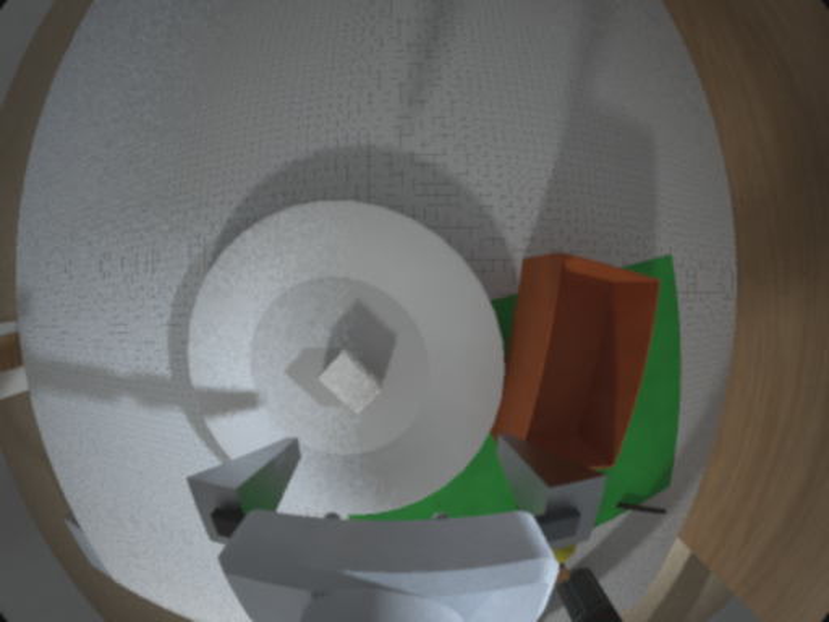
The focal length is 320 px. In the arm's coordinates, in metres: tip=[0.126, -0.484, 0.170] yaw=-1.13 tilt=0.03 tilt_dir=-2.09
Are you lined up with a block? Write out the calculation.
Block: pixel (350, 381)
Where the gripper would land: (399, 394)
Gap right in the image ≈ -0.035 m
Gap up in the image ≈ 0.017 m
Image right, in the arm's axes = (cos(yaw), sin(yaw)) = (cos(-1.13), sin(-1.13)) = (0.427, -0.904)
Image up, in the arm's axes = (-sin(yaw), cos(yaw)) = (0.904, 0.427)
Move = gap right · image right + gap up · image up = -0.035 · (0.427, -0.904) + 0.017 · (0.904, 0.427) = (0.000, 0.039) m
Target = tip + move = (0.126, -0.484) + (0.000, 0.039) = (0.126, -0.445) m
Length of the move = √(0.000² + 0.039²) = 0.039 m
Lined up (within 0.02 m)? 0.039 ≥ 0.02, so no
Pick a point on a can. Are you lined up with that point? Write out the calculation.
Can: pixel (586, 598)
Where the gripper would land: (399, 394)
Gap right in the image ≈ 0.207 m
Gap up in the image ≈ -0.276 m
Image right, in the arm's axes = (cos(yaw), sin(yaw)) = (cos(-1.13), sin(-1.13)) = (0.427, -0.904)
Image up, in the arm's axes = (-sin(yaw), cos(yaw)) = (0.904, 0.427)
Move = gap right · image right + gap up · image up = 0.207 · (0.427, -0.904) + (-0.276) · (0.904, 0.427) = (-0.161, -0.305) m
Target = tip + move = (0.126, -0.484) + (-0.161, -0.305) = (-0.035, -0.789) m
Length of the move = √((-0.161)² + (-0.305)²) = 0.345 m
Lined up (within 0.02 m)? 0.345 ≥ 0.02, so no
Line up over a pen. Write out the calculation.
Pen: pixel (640, 507)
Where the gripper would land: (399, 394)
Gap right in the image ≈ 0.283 m
Gap up in the image ≈ -0.183 m
Image right, in the arm's axes = (cos(yaw), sin(yaw)) = (cos(-1.13), sin(-1.13)) = (0.427, -0.904)
Image up, in the arm's axes = (-sin(yaw), cos(yaw)) = (0.904, 0.427)
Move = gap right · image right + gap up · image up = 0.283 · (0.427, -0.904) + (-0.183) · (0.904, 0.427) = (-0.045, -0.334) m
Target = tip + move = (0.126, -0.484) + (-0.045, -0.334) = (0.081, -0.818) m
Length of the move = √((-0.045)² + (-0.334)²) = 0.337 m
Lined up to begin with (within 0.02 m)? 0.337 ≥ 0.02, so no
